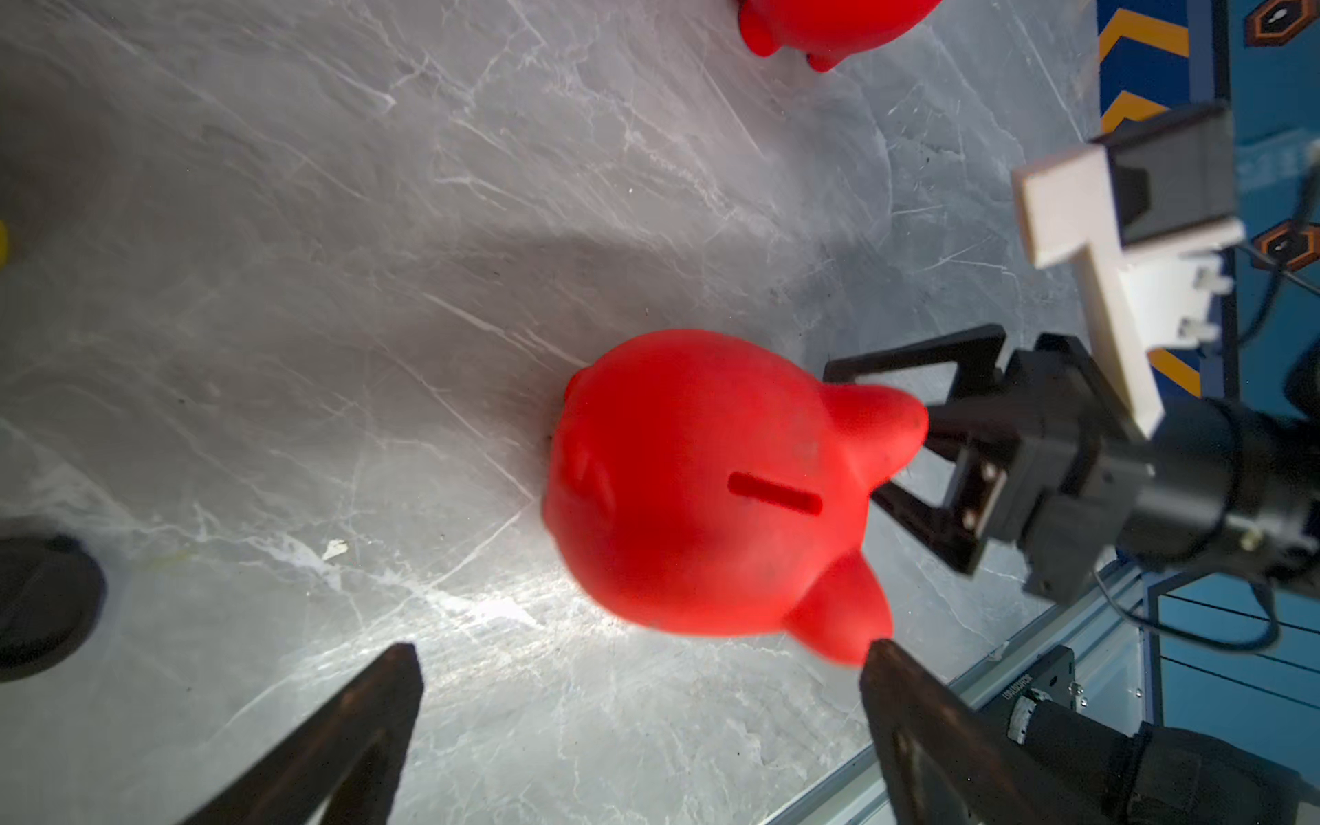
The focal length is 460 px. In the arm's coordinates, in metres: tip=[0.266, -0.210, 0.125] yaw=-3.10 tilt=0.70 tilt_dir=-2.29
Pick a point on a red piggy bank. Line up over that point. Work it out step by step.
Red piggy bank: pixel (722, 462)
Going straight down, the gripper lands at: (511, 540)
Error right in the image ≈ 0.032 m
Error up in the image ≈ 0.037 m
Image right, in the arm's axes = (cos(yaw), sin(yaw)) = (cos(-3.10), sin(-3.10)) = (-0.999, -0.042)
Image up, in the arm's axes = (-sin(yaw), cos(yaw)) = (0.042, -0.999)
Move = error right × image right + error up × image up = 0.032 × (-0.999, -0.042) + 0.037 × (0.042, -0.999) = (-0.030, -0.038) m
Goal = tip + move = (0.266, -0.210) + (-0.030, -0.038) = (0.236, -0.248) m
Distance to move = √((-0.030)² + (-0.038)²) = 0.048 m
Lined up to begin with (within 0.02 m)? 0.048 ≥ 0.02, so no
